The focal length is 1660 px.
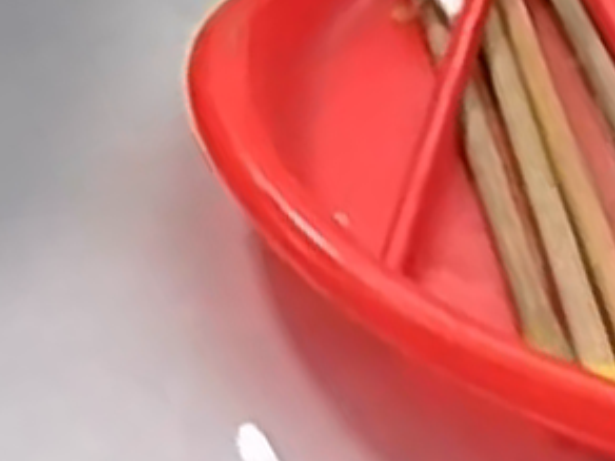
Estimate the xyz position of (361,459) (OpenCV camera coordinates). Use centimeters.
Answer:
(1.0, 4.1, 29.9)

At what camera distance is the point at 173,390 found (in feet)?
1.020

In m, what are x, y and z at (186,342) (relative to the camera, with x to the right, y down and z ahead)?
(-0.023, 0.021, 0.322)

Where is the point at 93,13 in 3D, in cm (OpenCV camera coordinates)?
(-5.4, -5.5, 41.7)

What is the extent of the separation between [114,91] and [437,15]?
0.078 metres

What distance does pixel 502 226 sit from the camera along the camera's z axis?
33.0 centimetres

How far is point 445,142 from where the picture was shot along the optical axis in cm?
34.8

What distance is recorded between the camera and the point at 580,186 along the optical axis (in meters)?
0.342

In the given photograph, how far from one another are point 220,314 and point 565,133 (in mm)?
86

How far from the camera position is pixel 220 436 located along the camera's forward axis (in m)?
0.303

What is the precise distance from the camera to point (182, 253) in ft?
1.128

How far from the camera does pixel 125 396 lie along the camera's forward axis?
31.0 centimetres

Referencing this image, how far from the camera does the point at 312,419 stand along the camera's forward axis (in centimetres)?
30.7

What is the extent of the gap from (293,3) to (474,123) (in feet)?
0.182

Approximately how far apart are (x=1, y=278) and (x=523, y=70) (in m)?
0.122

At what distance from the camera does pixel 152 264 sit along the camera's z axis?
341 millimetres
